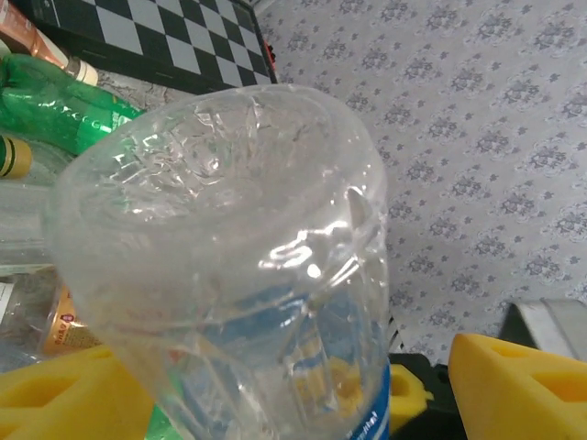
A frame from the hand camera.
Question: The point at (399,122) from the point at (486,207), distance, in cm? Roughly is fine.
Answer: 22 centimeters

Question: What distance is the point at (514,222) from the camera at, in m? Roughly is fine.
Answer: 0.60 meters

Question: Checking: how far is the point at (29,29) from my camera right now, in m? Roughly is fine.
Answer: 0.28 meters

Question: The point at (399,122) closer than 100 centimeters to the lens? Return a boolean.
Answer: true

